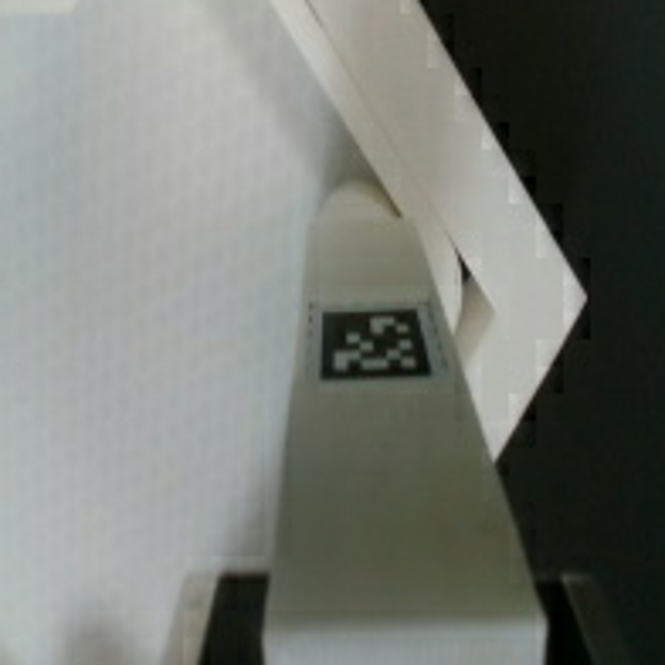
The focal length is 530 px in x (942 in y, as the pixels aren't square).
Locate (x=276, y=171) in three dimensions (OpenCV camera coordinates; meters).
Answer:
(-0.018, -0.030, 0.178)

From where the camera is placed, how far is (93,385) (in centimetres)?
19.1

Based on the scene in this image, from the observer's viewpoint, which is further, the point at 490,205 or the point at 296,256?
the point at 296,256

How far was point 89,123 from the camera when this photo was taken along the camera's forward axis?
176mm

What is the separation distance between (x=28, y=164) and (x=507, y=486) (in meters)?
0.177

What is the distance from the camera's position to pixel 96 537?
7.90 inches

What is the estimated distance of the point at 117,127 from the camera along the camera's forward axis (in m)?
0.176

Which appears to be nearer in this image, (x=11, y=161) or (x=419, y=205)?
(x=419, y=205)

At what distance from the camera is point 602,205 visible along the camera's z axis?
0.592ft

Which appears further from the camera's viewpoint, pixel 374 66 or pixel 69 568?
pixel 69 568

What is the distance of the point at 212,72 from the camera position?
0.567ft

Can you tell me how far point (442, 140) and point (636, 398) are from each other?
10.1 cm

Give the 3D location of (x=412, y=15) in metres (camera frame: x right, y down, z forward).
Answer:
(0.022, -0.048, 0.144)

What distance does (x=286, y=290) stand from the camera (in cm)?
18.4

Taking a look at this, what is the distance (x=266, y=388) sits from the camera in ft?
0.624

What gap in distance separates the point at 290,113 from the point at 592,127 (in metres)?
0.100

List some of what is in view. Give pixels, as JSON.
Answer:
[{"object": "held leg", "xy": [381, 469]}]

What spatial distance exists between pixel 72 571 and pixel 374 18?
0.157 meters
